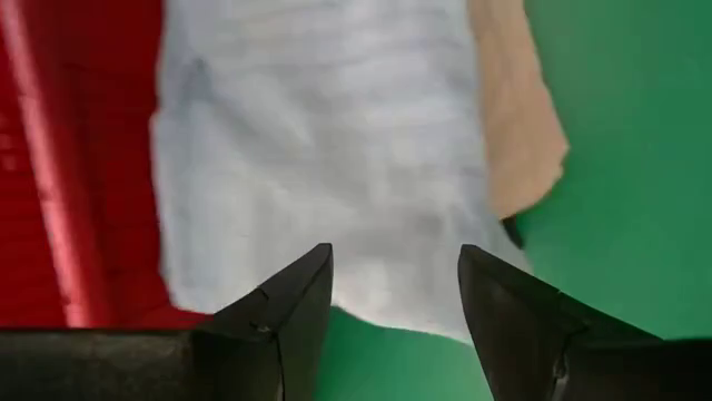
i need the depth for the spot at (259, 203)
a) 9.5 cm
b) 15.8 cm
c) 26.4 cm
c)
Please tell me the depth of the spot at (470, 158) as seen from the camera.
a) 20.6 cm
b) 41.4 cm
a)
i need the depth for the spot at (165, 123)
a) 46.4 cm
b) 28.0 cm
b)
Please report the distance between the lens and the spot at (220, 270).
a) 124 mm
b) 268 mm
b)
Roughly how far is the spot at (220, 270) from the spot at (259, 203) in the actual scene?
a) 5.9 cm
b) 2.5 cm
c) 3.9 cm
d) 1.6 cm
a)
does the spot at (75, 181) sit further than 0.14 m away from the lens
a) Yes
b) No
a)
